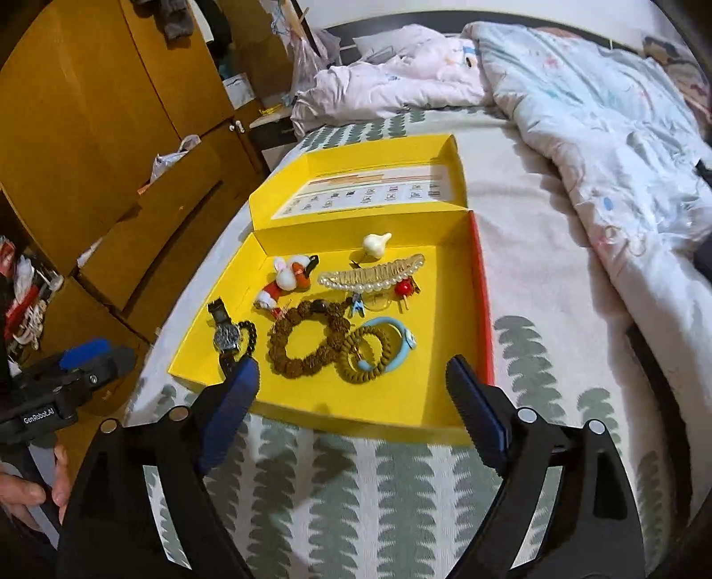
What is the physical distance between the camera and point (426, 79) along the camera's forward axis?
0.712 meters

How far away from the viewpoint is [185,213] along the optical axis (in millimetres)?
946

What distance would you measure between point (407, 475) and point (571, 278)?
0.923 feet

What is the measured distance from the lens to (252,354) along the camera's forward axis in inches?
12.01

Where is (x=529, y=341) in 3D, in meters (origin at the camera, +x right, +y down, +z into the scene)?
(0.173, 0.054, 0.224)

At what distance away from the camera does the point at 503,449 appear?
0.062m

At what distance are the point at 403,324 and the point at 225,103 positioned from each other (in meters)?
1.630

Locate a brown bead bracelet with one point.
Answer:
(293, 351)

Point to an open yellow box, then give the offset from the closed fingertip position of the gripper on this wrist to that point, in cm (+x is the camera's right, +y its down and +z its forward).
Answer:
(436, 321), offset (8.5, -0.1, 13.9)

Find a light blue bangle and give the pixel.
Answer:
(395, 332)

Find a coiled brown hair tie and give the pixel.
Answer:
(363, 356)

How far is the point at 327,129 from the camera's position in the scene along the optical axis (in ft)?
2.705

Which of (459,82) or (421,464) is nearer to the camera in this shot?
(421,464)

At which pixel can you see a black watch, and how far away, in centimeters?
[225,336], 31.8 centimeters

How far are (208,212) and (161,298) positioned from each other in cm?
44.9

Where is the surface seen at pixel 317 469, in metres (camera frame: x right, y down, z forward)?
(-0.031, 0.166, 0.209)

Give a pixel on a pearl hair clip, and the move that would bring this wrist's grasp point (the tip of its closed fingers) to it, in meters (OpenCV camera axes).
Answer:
(374,274), offset (0.022, -0.049, 0.155)

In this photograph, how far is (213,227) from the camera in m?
1.168

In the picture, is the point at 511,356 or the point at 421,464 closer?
the point at 421,464

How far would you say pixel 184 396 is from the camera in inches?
11.44

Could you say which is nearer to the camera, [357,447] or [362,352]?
[357,447]

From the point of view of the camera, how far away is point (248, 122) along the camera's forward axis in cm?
142.4

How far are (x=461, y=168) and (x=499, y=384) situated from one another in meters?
0.270
